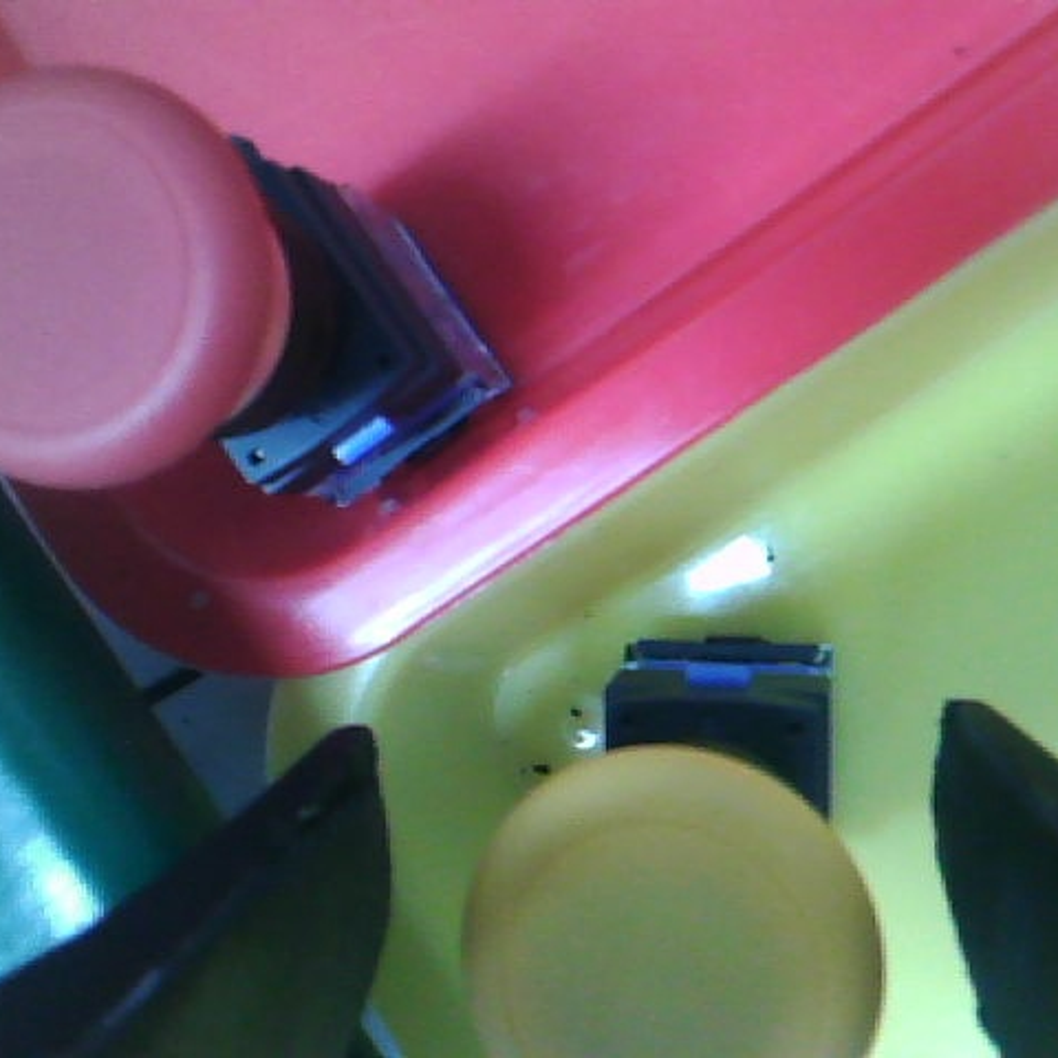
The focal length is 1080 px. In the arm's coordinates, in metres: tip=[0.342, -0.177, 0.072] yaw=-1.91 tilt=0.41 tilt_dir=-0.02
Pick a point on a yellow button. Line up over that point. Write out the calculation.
Yellow button: at (675, 909)
Where the gripper would land: (676, 801)
Error right in the image ≈ 0.003 m
Error up in the image ≈ -0.004 m
Image right, in the arm's axes = (cos(yaw), sin(yaw)) = (cos(-1.91), sin(-1.91)) = (-0.333, -0.943)
Image up, in the arm's axes = (-sin(yaw), cos(yaw)) = (0.943, -0.333)
Move = error right × image right + error up × image up = 0.003 × (-0.333, -0.943) + (-0.004) × (0.943, -0.333) = (-0.005, -0.001) m
New position = tip + move = (0.342, -0.177) + (-0.005, -0.001) = (0.337, -0.178) m
Length of the move = √((-0.005)² + (-0.001)²) = 0.005 m
Lined up before moving (within 0.02 m)? 0.005 < 0.02, so yes
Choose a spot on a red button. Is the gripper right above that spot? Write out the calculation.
Red button: at (104, 274)
Where the gripper would land: (676, 801)
Error right in the image ≈ -0.046 m
Error up in the image ≈ 0.053 m
Image right, in the arm's axes = (cos(yaw), sin(yaw)) = (cos(-1.91), sin(-1.91)) = (-0.333, -0.943)
Image up, in the arm's axes = (-sin(yaw), cos(yaw)) = (0.943, -0.333)
Move = error right × image right + error up × image up = -0.046 × (-0.333, -0.943) + 0.053 × (0.943, -0.333) = (0.065, 0.026) m
New position = tip + move = (0.342, -0.177) + (0.065, 0.026) = (0.407, -0.151) m
Length of the move = √(0.065² + 0.026²) = 0.070 m
Lined up (within 0.02 m)? 0.070 ≥ 0.02, so no
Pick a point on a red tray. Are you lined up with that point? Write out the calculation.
Red tray: at (677, 199)
Where the gripper would land: (676, 801)
Error right in the image ≈ -0.004 m
Error up in the image ≈ 0.080 m
Image right, in the arm's axes = (cos(yaw), sin(yaw)) = (cos(-1.91), sin(-1.91)) = (-0.333, -0.943)
Image up, in the arm's axes = (-sin(yaw), cos(yaw)) = (0.943, -0.333)
Move = error right × image right + error up × image up = -0.004 × (-0.333, -0.943) + 0.080 × (0.943, -0.333) = (0.077, -0.023) m
New position = tip + move = (0.342, -0.177) + (0.077, -0.023) = (0.419, -0.200) m
Length of the move = √(0.077² + (-0.023)²) = 0.080 m
Lined up (within 0.02 m)? 0.080 ≥ 0.02, so no
